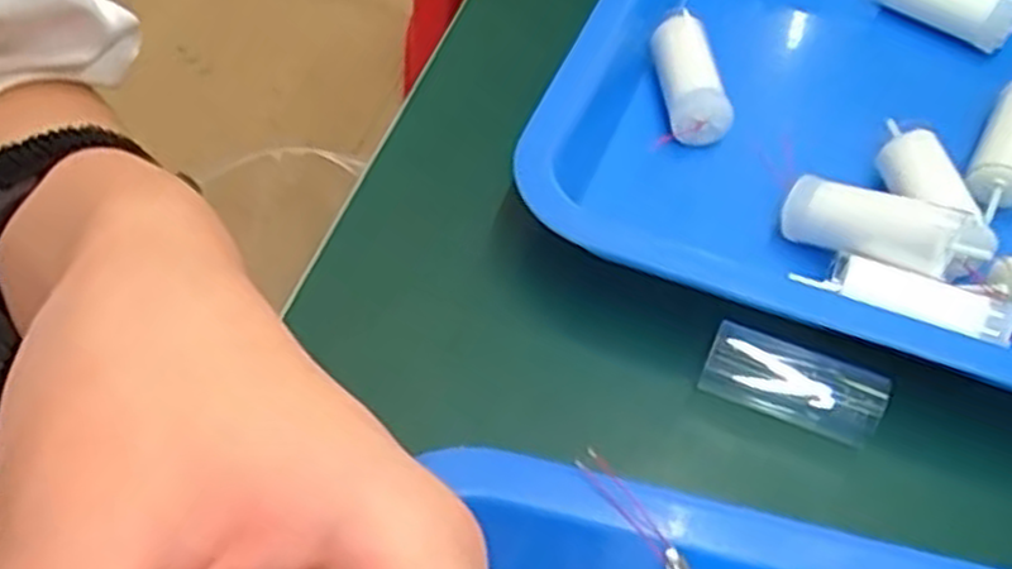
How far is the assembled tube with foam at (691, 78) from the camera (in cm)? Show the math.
Edges: (675, 11), (708, 147)
Real size ≈ 5.0 cm
Apparent size = √((708 - 675)² + (147 - 11)²) = 140 px
Focal length ≈ 920 px
Distance = focal length × real size / apparent size = 920 × 5.0 / 140 = 32.9 cm
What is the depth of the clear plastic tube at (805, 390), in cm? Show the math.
Edges: (707, 353), (883, 417)
Real size ≈ 5.3 cm
Apparent size = √((883 - 707)² + (417 - 353)²) = 187 px
Distance = focal length × real size / apparent size = 920 × 5.3 / 187 = 26.1 cm
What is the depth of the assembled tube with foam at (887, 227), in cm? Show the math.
Edges: (782, 204), (993, 255)
Real size ≈ 6.5 cm
Apparent size = √((993 - 782)² + (255 - 204)²) = 217 px
Distance = focal length × real size / apparent size = 920 × 6.5 / 217 = 27.6 cm
